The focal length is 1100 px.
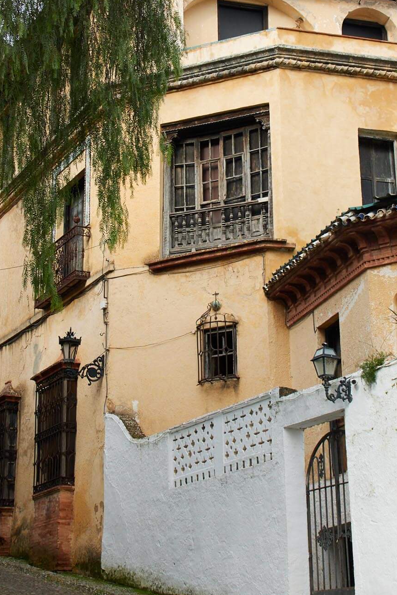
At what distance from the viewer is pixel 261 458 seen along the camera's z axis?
468 inches

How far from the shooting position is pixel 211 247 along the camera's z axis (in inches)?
648

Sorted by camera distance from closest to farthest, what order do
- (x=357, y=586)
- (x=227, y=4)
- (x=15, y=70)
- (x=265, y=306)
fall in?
(x=15, y=70) < (x=357, y=586) < (x=265, y=306) < (x=227, y=4)

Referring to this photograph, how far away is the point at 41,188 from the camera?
374 inches

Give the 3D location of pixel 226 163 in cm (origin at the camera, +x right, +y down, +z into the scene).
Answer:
(43, -207, 1681)

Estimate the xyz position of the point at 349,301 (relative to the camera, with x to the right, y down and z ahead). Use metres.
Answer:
(1.92, 0.04, 14.05)

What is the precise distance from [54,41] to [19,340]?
1215 centimetres

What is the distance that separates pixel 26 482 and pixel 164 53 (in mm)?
11205

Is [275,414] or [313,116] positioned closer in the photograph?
[275,414]

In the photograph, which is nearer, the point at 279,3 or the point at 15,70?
the point at 15,70

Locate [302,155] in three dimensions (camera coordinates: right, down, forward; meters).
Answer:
(1.55, -2.12, 16.28)

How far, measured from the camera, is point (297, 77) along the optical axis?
16.6 meters

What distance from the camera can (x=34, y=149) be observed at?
912 centimetres

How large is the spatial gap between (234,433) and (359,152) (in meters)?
6.07

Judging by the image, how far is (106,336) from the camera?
655 inches

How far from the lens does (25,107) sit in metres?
8.99

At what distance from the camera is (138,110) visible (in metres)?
9.46

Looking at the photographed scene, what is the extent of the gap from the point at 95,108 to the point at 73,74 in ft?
1.17

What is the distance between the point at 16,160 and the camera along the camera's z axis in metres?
9.22

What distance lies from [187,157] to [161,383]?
3585 mm

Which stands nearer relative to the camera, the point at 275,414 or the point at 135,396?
the point at 275,414

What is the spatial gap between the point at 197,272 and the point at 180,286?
34 cm

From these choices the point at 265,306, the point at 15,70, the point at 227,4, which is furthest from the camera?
the point at 227,4
